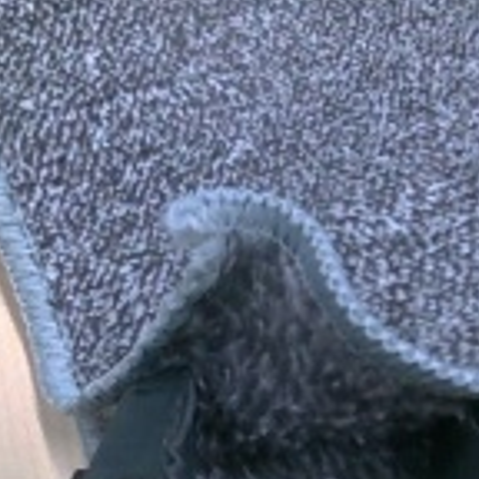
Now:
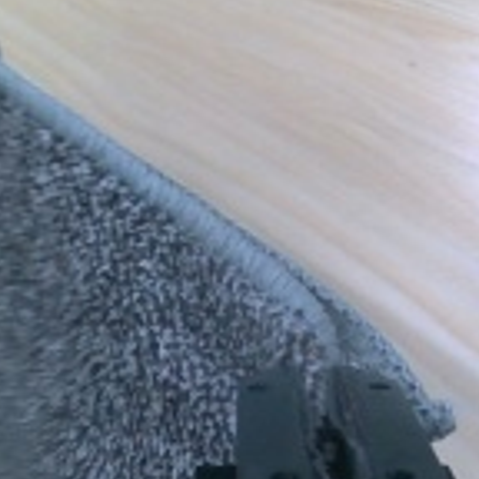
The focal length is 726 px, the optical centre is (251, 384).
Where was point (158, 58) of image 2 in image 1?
out of view
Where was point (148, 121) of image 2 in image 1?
out of view
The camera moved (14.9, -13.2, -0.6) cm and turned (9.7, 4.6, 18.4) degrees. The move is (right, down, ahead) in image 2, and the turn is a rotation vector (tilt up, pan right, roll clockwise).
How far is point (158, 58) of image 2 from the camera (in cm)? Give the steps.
Match in image 1: out of view, so can't triangulate
Depth ≈ 33.5 cm
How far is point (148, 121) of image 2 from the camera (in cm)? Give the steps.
Match in image 1: out of view, so can't triangulate
Depth ≈ 30.5 cm
